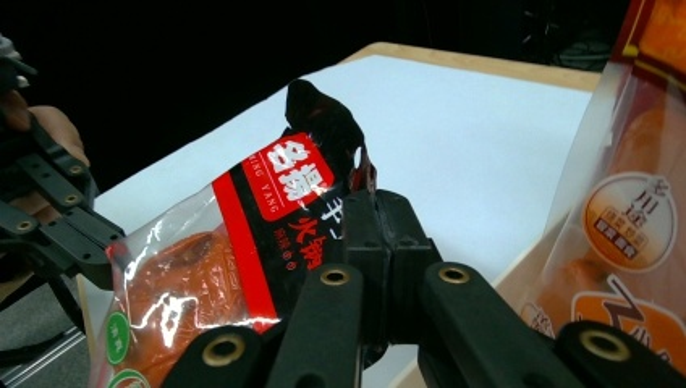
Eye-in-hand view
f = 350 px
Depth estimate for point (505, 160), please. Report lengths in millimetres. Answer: 325 millimetres
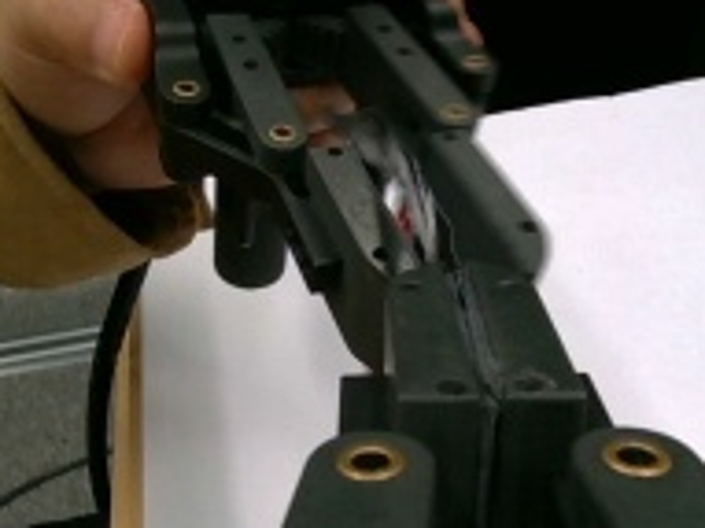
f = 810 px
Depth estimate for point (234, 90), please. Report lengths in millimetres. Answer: 170 millimetres
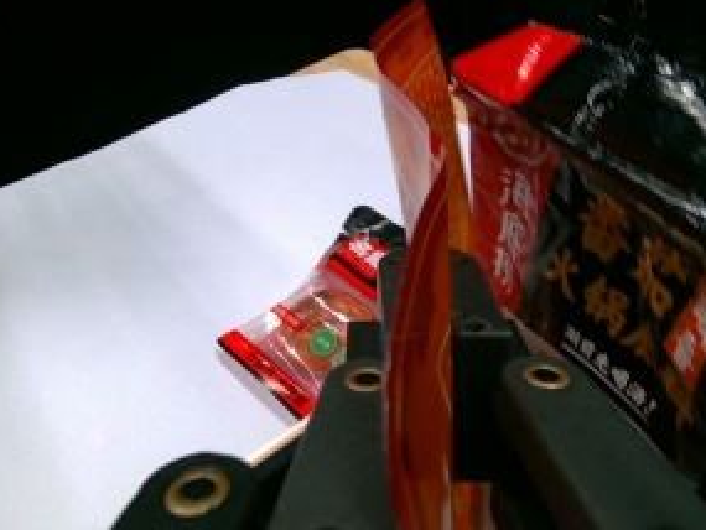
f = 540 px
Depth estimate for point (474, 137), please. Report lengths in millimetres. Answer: 222 millimetres
